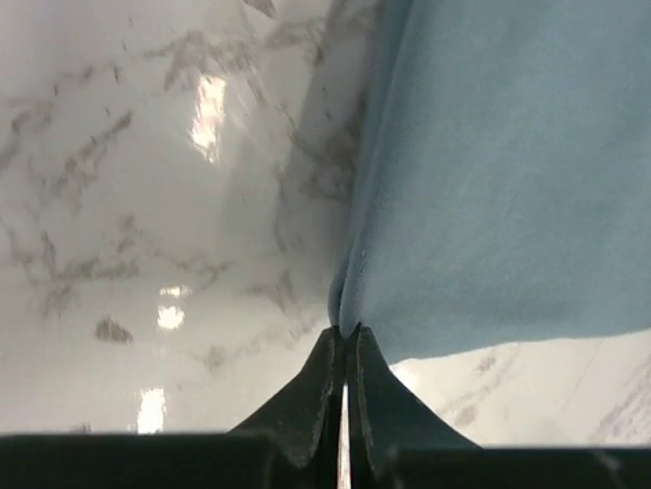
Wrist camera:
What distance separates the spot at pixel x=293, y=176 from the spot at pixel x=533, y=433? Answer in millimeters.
219 mm
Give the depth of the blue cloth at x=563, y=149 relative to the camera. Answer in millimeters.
182 mm
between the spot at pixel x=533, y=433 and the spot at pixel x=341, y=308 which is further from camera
the spot at pixel x=533, y=433
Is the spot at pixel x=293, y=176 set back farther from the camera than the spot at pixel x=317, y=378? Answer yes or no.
yes
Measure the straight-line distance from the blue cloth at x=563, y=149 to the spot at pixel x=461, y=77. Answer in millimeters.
56 mm
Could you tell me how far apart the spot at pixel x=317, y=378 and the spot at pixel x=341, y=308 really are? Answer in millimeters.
59 mm
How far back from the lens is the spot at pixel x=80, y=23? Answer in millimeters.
110 mm
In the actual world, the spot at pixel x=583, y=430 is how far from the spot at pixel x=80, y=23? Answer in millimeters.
326 mm
